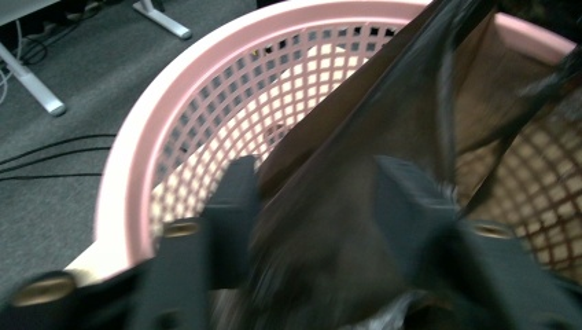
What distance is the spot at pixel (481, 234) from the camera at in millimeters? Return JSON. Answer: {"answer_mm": 66}
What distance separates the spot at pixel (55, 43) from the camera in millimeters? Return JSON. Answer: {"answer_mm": 1661}
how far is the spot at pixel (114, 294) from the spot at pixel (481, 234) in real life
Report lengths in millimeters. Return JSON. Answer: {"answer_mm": 82}
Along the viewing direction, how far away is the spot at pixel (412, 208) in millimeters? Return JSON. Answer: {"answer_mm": 77}
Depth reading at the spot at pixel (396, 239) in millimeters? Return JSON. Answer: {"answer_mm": 86}
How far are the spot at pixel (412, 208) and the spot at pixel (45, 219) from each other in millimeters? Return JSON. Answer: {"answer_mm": 1377}
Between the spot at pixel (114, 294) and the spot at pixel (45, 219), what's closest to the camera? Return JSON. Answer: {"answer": "spot at pixel (114, 294)"}
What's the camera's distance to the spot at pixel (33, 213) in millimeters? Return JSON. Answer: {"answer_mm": 1092}
